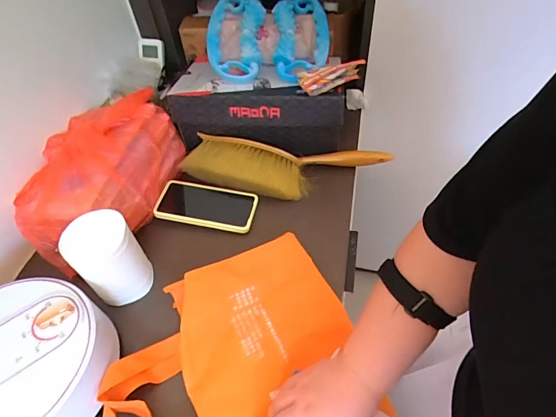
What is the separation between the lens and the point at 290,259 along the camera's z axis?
0.543m

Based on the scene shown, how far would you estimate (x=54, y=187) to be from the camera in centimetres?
54.9

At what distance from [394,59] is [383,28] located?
0.076m

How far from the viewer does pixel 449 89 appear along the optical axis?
886mm

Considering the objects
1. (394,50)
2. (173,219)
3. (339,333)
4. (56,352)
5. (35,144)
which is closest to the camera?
(56,352)

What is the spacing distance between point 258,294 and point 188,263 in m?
0.144

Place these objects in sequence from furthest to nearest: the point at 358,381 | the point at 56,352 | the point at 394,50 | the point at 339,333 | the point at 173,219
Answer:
the point at 394,50, the point at 173,219, the point at 339,333, the point at 56,352, the point at 358,381

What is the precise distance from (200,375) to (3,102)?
2.414ft

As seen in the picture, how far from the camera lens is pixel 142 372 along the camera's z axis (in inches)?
18.33

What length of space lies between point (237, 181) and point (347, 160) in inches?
8.55

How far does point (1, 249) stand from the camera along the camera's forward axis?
0.909 metres

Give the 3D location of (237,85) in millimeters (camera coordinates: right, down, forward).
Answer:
(-72, -219, 654)

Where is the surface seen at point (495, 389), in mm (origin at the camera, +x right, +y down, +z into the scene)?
(178, 149, 294)

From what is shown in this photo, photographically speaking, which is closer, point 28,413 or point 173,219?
point 28,413

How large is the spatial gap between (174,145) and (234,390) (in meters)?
0.433

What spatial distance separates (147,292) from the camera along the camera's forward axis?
55.6 centimetres

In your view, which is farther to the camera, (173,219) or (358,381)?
(173,219)

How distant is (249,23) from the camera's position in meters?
0.686

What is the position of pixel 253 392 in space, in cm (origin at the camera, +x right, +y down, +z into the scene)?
(-2.9, 22.3, 44.3)

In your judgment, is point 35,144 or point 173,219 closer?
point 173,219

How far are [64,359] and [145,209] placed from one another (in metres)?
0.254

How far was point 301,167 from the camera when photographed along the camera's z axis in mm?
694

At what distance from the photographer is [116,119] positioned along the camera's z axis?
2.077ft
